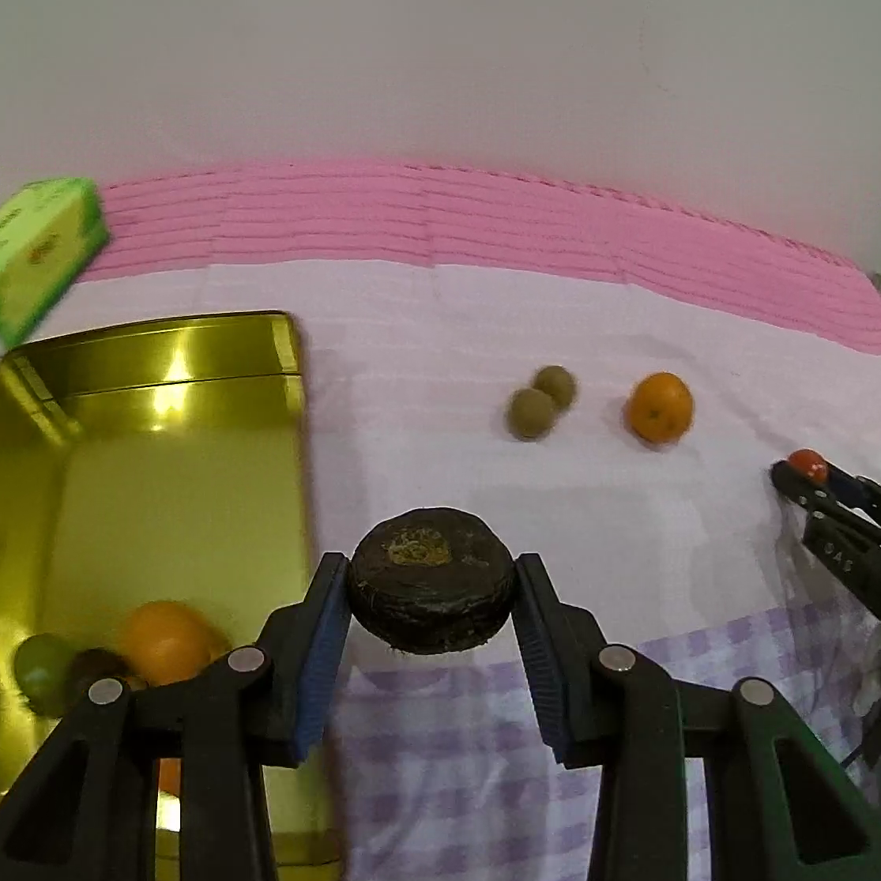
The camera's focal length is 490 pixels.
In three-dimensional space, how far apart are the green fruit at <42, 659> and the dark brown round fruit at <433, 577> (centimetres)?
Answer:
16.6 centimetres
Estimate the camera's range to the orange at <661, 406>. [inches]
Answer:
9.4 inches
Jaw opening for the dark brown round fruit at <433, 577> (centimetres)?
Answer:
3.6 centimetres
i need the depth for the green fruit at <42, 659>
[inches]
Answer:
5.1 inches
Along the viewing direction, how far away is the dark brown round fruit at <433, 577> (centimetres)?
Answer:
10.1 centimetres
